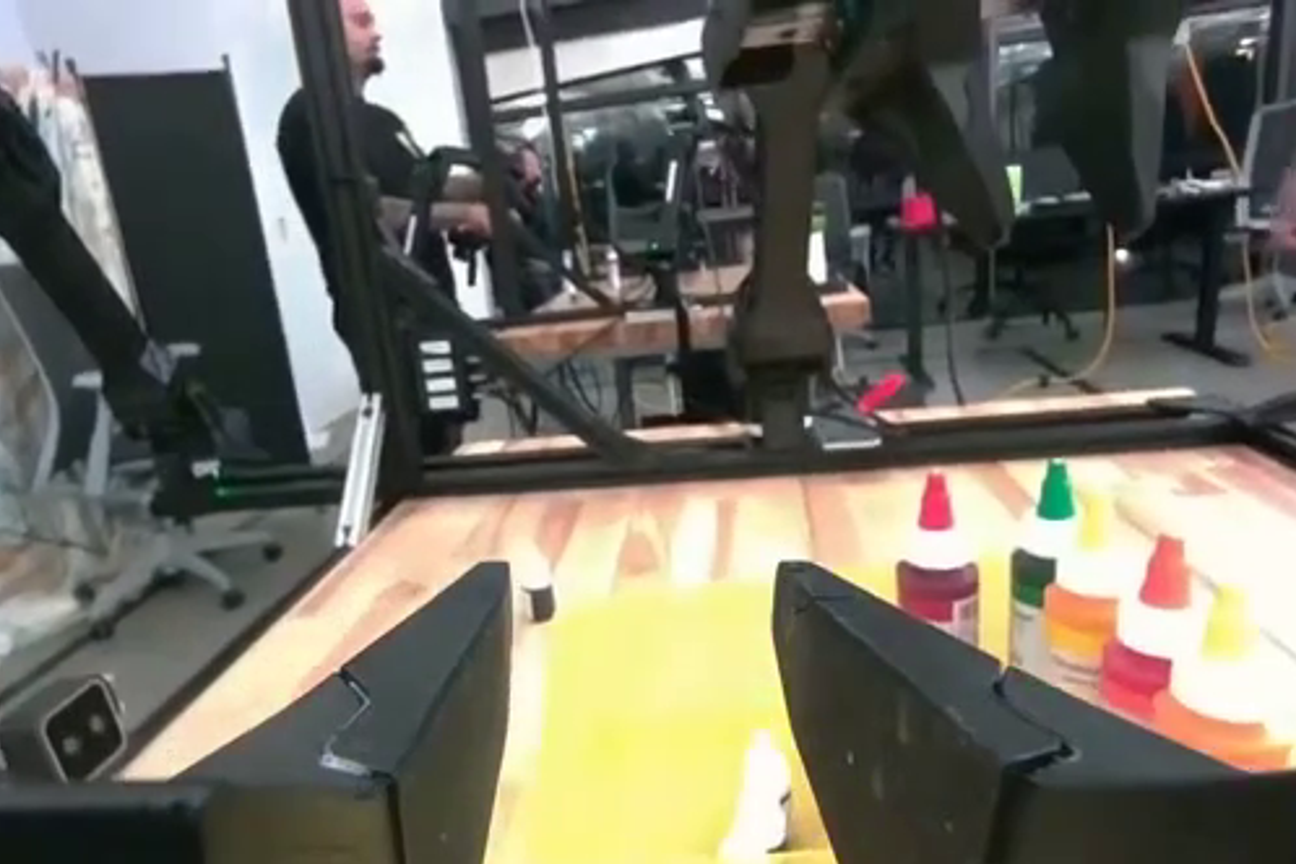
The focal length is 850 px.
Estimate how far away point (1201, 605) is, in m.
0.280
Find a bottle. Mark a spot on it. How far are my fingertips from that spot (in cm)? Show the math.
Where the fingertips would meet: pixel (658, 608), depth ≈ 10.9 cm
Bottle: pixel (938, 581), depth ≈ 36.3 cm
Forward = object depth − fingertip depth = 36.3 − 10.9 = 25.4 cm
Right of the fingertips ≈ 14.5 cm
Down from the fingertips ≈ 3.2 cm
Straight-line distance = √(forward² + right² + down²) = √(25.4² + 14.5² + 3.2²) = 29.4 cm
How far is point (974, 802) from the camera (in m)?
0.067
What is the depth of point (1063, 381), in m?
4.055
